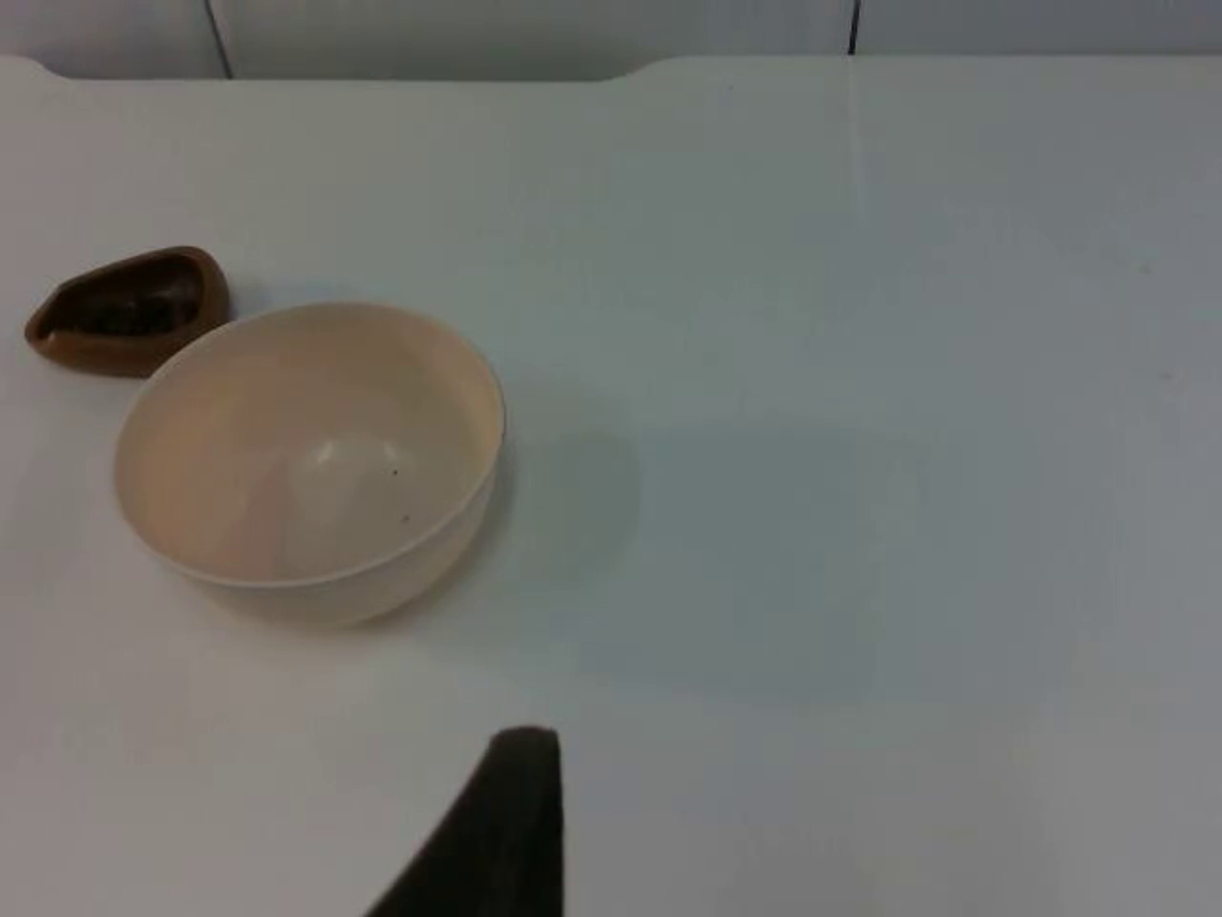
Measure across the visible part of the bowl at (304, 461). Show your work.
True span: about 14.3 cm
Opposite edges: (146, 384), (485, 513)
Span in pixels = sqrt((485 - 146)^2 + (513 - 384)^2) = 363 px
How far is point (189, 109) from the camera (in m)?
0.711
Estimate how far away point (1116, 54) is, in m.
0.711
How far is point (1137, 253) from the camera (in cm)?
58.9
